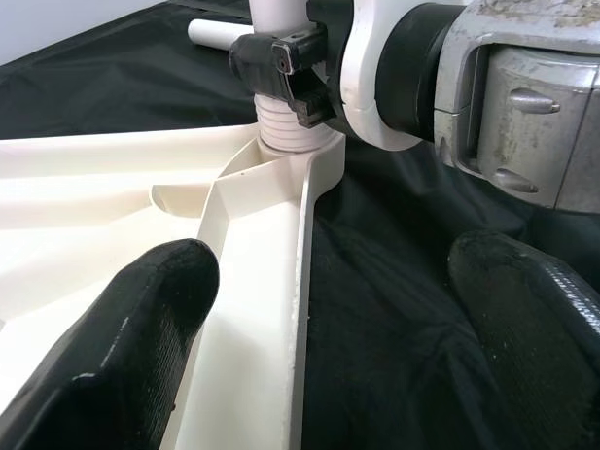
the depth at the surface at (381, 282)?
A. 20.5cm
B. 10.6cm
A.
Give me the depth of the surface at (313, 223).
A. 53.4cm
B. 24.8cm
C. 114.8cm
B.
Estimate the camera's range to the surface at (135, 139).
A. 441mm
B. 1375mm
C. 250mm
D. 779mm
C.
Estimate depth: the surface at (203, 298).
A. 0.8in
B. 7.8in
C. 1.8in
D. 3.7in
D.
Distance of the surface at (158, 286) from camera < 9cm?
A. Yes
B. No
A.
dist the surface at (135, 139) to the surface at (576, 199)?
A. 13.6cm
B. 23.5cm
B.
